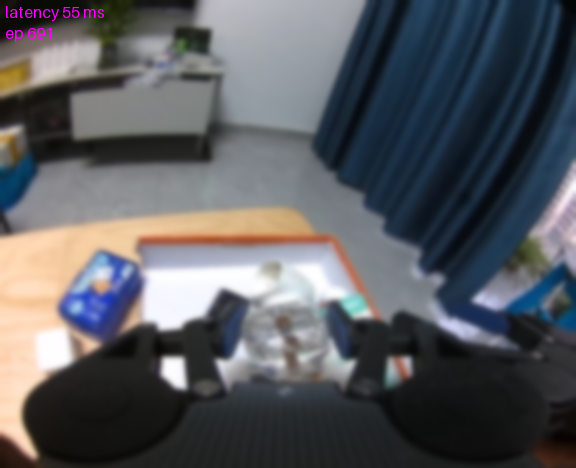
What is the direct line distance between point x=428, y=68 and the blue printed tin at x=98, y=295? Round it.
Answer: Somewhere around 133 centimeters.
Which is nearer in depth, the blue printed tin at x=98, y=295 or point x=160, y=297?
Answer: The blue printed tin at x=98, y=295 is closer.
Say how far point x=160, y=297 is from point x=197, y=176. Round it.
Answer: ~100 centimeters
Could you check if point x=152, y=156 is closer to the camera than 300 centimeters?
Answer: yes
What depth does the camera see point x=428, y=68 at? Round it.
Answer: 87 centimeters or so.
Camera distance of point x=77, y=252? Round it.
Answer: It's 26 centimeters away.
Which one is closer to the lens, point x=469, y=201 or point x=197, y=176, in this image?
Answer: I'd say point x=469, y=201.
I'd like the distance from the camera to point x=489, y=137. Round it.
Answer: 74 centimeters from the camera.
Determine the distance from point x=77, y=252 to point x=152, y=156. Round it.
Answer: Somewhere around 110 centimeters.
